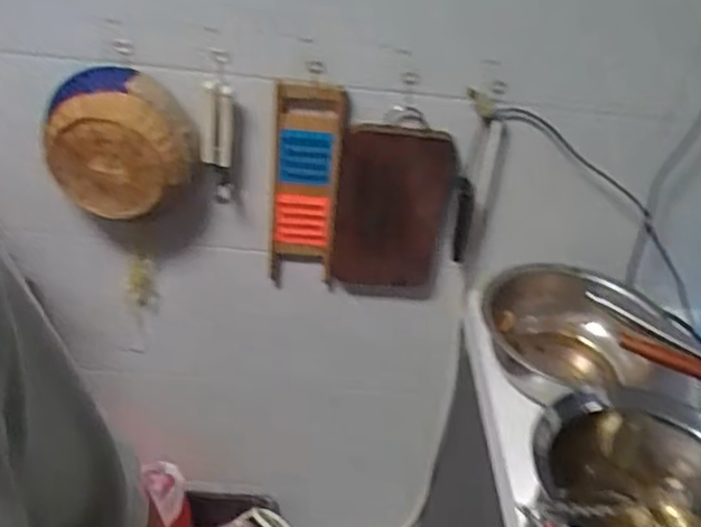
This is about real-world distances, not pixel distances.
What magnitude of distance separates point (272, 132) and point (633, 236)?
601 millimetres

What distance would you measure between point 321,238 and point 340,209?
7.2cm

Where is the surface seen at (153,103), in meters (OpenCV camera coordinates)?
(-0.276, -0.224, 1.034)

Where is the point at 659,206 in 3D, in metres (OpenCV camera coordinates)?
(0.496, -0.091, 1.187)

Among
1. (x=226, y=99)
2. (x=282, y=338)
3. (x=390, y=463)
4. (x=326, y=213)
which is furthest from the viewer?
(x=390, y=463)

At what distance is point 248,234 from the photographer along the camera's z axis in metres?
1.206

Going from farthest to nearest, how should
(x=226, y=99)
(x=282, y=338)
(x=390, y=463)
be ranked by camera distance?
(x=390, y=463) > (x=282, y=338) > (x=226, y=99)

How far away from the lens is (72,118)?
3.381 feet

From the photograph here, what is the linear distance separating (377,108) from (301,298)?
0.374 m

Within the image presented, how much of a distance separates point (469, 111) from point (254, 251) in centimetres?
41.9

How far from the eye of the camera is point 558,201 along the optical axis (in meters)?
1.181

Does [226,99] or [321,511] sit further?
[321,511]

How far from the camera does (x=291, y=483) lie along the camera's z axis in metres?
1.569

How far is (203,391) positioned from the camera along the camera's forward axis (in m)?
1.453

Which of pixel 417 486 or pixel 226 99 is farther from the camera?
pixel 417 486

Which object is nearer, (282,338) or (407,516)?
(282,338)

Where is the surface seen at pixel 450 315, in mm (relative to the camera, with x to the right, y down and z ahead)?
(175, 91, 1287)

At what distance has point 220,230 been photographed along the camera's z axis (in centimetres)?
120.7

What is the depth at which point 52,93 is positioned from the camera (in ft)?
3.473

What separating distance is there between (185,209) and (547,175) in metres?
0.560

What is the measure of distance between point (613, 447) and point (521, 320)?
307mm

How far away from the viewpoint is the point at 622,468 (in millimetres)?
967

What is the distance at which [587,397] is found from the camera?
89.3 cm
